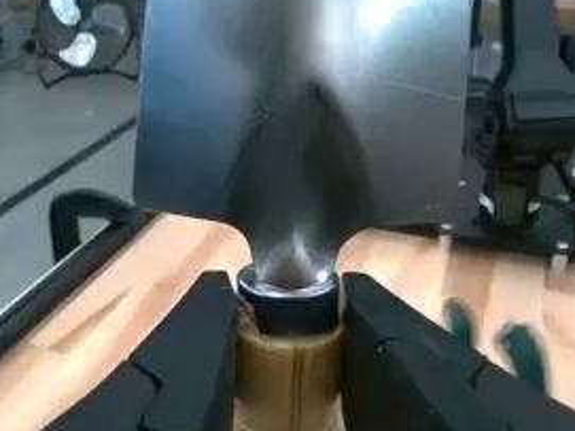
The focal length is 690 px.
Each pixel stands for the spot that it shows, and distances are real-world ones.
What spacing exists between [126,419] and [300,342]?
0.037 meters

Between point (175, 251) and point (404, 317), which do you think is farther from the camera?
point (175, 251)

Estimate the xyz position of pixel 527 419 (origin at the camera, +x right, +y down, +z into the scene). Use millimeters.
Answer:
(21, 18, 65)

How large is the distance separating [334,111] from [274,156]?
10 millimetres

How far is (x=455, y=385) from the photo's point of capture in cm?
7.1

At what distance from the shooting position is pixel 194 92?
0.095m

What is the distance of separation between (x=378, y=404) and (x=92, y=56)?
4139mm

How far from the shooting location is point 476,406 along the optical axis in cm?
6.7

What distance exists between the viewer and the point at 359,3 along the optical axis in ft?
0.298

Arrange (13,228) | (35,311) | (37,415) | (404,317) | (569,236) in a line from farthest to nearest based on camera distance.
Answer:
(13,228), (569,236), (35,311), (37,415), (404,317)

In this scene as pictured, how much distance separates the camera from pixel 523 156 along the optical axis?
0.705 metres

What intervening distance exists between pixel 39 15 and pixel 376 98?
417.2cm

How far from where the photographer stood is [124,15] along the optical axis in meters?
3.922

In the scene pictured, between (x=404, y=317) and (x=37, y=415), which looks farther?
(x=37, y=415)

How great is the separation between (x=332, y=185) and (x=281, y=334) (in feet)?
0.071

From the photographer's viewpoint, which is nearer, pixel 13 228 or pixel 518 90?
pixel 518 90

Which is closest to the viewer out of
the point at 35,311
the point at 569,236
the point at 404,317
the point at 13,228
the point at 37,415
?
the point at 404,317

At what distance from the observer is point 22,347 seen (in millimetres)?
589

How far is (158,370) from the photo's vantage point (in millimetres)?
72

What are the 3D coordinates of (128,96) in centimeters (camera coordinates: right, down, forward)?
(-89.3, -66.3, 376.0)

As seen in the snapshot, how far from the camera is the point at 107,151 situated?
3123 mm

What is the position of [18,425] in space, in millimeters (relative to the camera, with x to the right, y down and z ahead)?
(-205, 160, 511)
